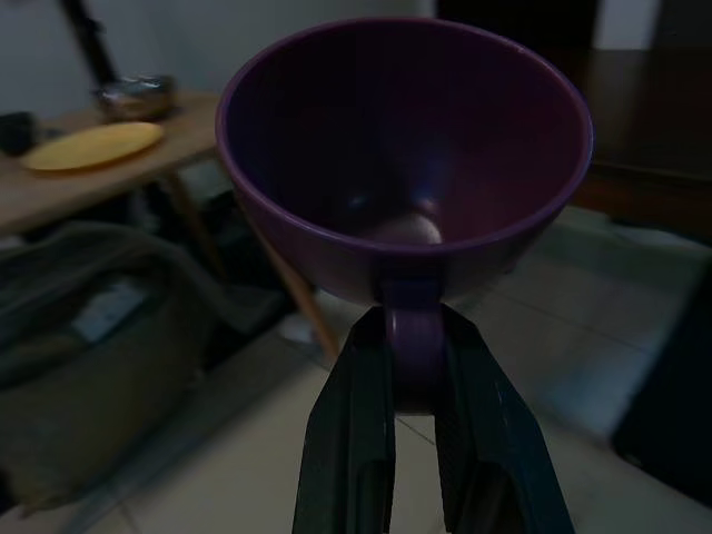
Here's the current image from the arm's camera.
depth at pixel (441, 356)	0.083 m
which farther the cup seen at (406, 155) or pixel (82, 144)	Pixel (82, 144)
pixel (95, 438) depth estimate	0.920 m
